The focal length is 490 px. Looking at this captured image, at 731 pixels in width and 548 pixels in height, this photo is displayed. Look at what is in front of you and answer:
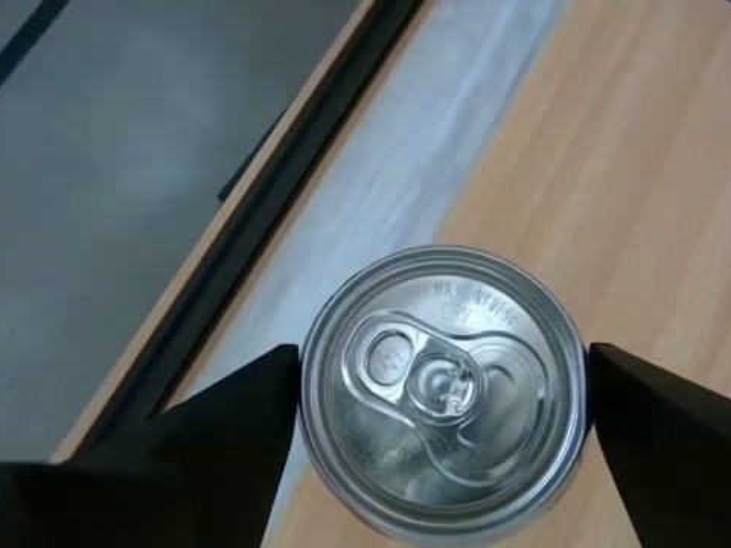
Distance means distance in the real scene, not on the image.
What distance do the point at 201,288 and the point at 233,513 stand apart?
197mm

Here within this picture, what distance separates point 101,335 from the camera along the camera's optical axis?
44.02 inches

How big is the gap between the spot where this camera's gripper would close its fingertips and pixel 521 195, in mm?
142

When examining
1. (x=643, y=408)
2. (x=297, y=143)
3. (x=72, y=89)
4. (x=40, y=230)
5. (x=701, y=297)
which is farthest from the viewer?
(x=72, y=89)

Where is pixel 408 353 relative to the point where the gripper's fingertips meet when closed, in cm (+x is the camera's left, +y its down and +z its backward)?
(0.7, -0.6, 2.0)

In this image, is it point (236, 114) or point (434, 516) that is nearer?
point (434, 516)

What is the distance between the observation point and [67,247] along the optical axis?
3.885 feet

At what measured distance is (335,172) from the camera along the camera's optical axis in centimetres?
28.2

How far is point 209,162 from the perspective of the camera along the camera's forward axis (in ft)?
3.990

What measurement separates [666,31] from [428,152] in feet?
0.435

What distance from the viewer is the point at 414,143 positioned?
28.2cm

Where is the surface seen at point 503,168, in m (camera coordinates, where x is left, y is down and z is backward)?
(-0.065, -0.050, -0.230)

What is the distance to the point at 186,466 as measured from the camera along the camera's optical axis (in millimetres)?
61

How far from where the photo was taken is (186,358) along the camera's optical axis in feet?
0.839

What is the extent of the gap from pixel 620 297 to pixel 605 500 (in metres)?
0.084

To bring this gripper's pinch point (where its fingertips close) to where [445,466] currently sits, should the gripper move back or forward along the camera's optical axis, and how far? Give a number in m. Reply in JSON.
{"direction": "back", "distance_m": 0.025}

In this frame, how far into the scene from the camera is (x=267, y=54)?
1.294 metres

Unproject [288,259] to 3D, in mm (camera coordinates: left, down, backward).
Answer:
(42, -8, -271)

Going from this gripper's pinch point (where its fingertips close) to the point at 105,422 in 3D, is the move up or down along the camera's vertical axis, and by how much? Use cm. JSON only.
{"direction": "down", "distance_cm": 5.5}

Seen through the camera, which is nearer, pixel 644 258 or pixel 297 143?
pixel 644 258

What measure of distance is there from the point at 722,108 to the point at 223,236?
254mm

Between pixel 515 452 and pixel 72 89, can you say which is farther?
pixel 72 89

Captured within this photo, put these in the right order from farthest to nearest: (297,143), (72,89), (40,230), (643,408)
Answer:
1. (72,89)
2. (40,230)
3. (297,143)
4. (643,408)

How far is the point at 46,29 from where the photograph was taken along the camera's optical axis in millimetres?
1355

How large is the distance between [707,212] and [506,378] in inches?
7.47

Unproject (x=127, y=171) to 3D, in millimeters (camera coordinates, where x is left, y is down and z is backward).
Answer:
(580, -250, -1226)

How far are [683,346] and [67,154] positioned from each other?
1.406 meters
